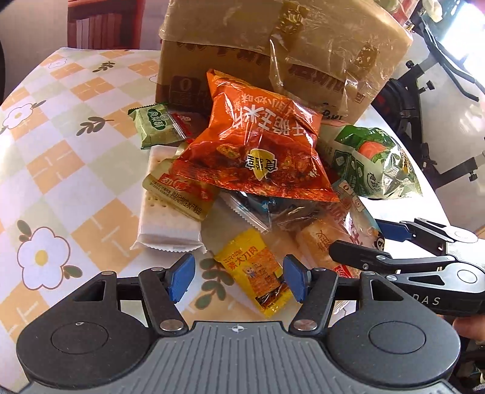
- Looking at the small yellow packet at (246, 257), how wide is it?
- approximately 1.5 inches
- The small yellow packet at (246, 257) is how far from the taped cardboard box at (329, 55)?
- approximately 9.3 inches
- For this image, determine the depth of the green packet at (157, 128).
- approximately 8.6 inches
